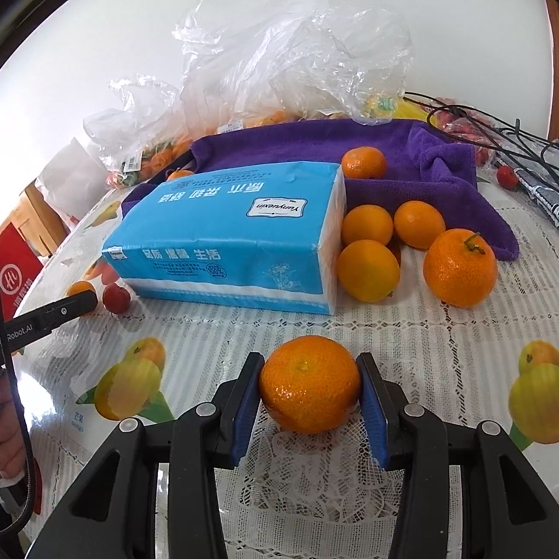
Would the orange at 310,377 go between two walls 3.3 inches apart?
Yes
